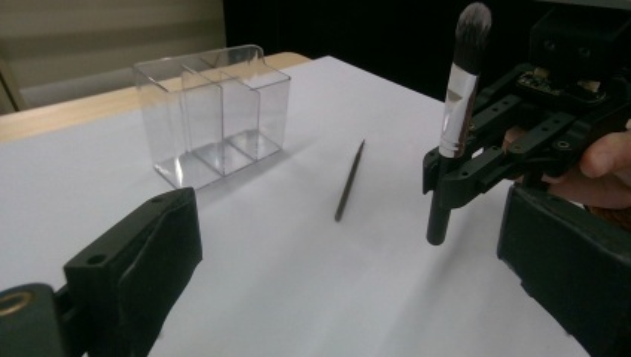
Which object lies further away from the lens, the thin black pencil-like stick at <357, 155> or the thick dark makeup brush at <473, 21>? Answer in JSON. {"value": "thin black pencil-like stick"}
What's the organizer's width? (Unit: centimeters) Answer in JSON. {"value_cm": 12.9}
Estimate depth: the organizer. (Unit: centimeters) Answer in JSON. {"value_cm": 25.5}
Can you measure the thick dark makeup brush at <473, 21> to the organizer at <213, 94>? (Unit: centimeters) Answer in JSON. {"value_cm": 19.2}
